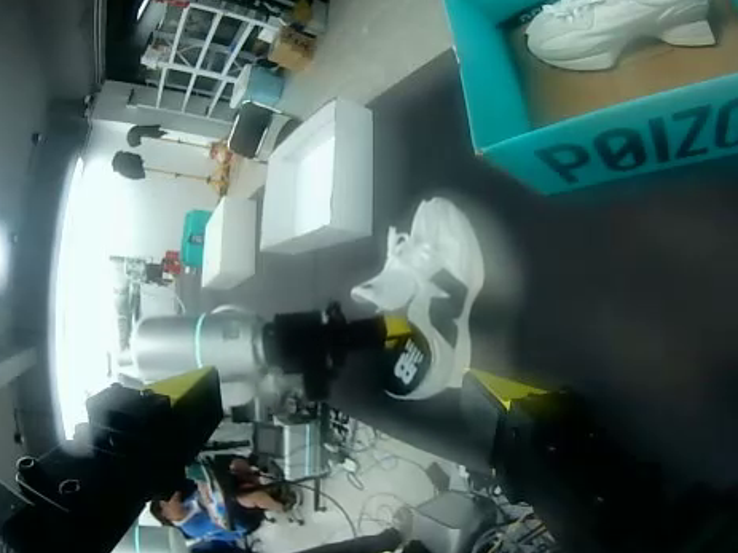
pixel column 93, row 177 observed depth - 3.29 meters
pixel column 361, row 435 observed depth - 1.86 meters
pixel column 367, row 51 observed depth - 2.06 meters
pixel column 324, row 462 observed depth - 2.07 meters
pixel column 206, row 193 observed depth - 4.26 meters
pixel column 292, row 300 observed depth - 0.94 meters
